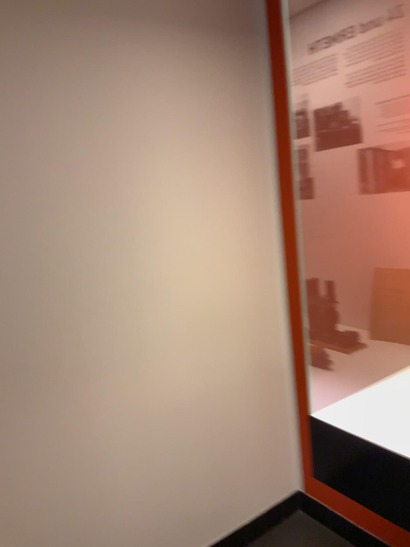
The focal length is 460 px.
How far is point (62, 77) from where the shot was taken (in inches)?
52.1

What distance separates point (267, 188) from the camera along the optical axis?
1811 mm

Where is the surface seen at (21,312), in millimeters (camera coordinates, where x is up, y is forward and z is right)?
(-127, 1305, -521)

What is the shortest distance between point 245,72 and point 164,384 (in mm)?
1176

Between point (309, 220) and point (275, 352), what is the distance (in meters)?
0.58

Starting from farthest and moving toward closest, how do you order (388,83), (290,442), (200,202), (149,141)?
(290,442) → (200,202) → (149,141) → (388,83)

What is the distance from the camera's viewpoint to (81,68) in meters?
1.35

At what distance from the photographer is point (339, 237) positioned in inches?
63.5

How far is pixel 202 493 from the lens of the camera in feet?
5.65

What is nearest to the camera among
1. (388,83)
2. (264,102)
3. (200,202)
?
(388,83)

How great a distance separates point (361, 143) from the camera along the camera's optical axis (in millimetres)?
1477

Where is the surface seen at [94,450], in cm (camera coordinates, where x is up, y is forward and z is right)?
(-58, 146, -35)

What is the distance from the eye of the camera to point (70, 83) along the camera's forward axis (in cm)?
134

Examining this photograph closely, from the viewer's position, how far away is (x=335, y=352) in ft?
5.57

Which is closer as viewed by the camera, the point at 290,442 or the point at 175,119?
the point at 175,119

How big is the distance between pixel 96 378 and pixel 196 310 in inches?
16.7

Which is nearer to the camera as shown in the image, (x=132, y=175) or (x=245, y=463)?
(x=132, y=175)

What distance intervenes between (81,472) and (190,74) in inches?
53.3

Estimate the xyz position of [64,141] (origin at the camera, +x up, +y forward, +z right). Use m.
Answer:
(0.37, 1.34, -0.41)

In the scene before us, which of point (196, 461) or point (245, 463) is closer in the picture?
point (196, 461)

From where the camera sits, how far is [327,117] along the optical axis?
1556mm

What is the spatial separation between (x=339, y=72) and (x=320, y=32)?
161 mm

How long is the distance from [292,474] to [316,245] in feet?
3.30
